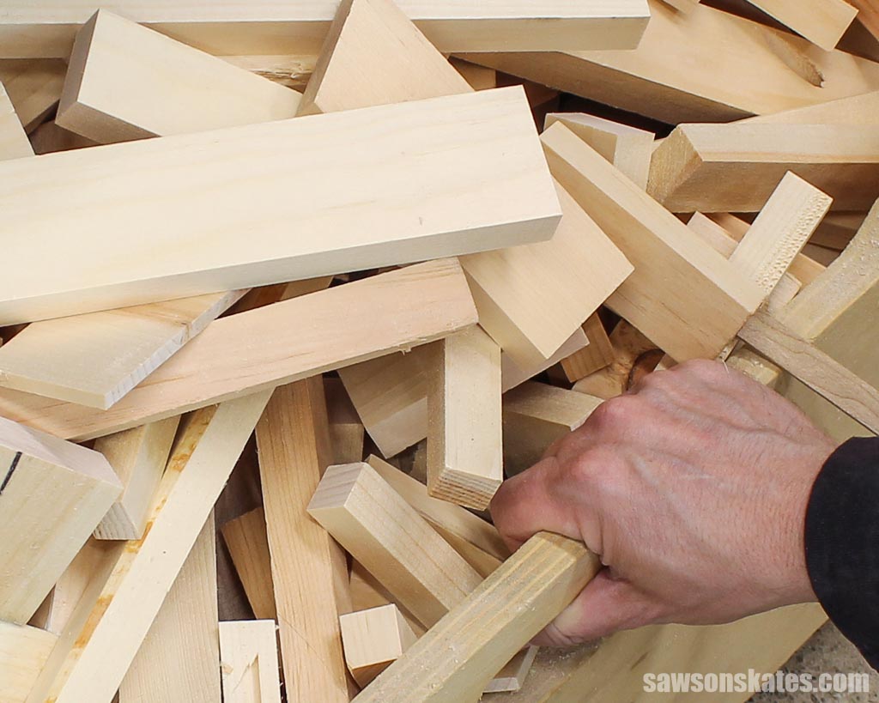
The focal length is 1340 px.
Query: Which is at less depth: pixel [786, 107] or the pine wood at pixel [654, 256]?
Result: the pine wood at pixel [654, 256]
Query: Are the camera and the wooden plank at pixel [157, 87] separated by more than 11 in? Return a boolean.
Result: true
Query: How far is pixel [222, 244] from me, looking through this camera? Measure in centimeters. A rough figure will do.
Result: approximately 54 cm
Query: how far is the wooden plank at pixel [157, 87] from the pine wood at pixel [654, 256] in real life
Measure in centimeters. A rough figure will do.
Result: approximately 25 cm
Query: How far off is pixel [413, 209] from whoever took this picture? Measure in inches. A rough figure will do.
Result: approximately 22 in
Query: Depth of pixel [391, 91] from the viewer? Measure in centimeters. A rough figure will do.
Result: approximately 60 cm
